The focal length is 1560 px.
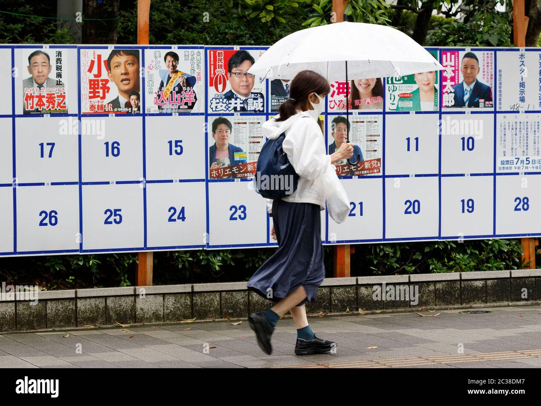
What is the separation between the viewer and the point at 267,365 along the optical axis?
11.9 meters

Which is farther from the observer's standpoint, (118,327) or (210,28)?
(210,28)

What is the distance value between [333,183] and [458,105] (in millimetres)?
4905

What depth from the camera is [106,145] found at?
15187 millimetres

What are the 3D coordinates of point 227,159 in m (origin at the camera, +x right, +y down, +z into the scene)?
(-0.43, -0.44, 15.78)

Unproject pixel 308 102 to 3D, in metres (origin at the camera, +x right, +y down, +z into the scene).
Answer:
(0.30, -0.80, 12.38)

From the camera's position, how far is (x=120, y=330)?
48.5 ft

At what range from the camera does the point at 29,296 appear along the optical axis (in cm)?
1453

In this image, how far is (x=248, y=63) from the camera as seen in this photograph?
51.9 ft

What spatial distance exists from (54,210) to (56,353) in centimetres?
241

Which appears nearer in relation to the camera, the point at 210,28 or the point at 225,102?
the point at 225,102

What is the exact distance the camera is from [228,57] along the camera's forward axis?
15.7 metres

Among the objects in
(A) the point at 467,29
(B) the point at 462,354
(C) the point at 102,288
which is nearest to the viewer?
(B) the point at 462,354

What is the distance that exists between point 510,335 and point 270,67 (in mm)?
3448

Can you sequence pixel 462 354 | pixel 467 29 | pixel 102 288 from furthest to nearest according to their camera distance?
pixel 467 29
pixel 102 288
pixel 462 354

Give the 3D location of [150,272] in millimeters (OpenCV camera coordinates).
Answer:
(-1203, 695, 15601)

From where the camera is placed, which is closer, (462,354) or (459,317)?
(462,354)

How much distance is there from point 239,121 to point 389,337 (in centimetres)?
303

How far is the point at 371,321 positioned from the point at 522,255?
2877 millimetres

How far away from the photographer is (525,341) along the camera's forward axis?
1363 cm

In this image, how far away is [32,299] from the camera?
47.7 ft

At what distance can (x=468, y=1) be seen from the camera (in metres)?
21.2
